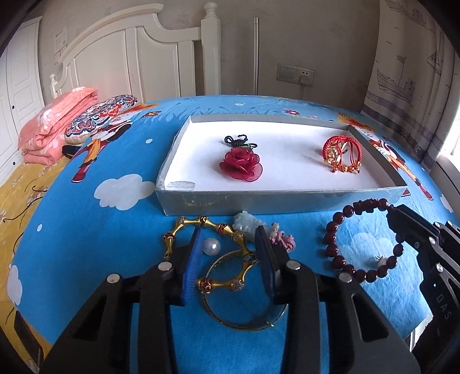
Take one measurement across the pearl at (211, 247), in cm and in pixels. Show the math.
Actual size ≈ 1.4 cm
Edges: (211, 237), (211, 256)
Size in pixels = 256 - 237 = 19 px
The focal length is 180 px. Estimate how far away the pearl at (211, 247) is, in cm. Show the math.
Distance = focal length · actual size / size in pixels = 180 · 1.4 / 19 = 13.3 cm
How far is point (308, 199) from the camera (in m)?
0.143
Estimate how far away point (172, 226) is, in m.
0.149
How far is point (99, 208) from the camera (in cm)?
16.1
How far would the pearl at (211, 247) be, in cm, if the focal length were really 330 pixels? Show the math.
Distance = focal length · actual size / size in pixels = 330 · 1.4 / 19 = 24.3 cm
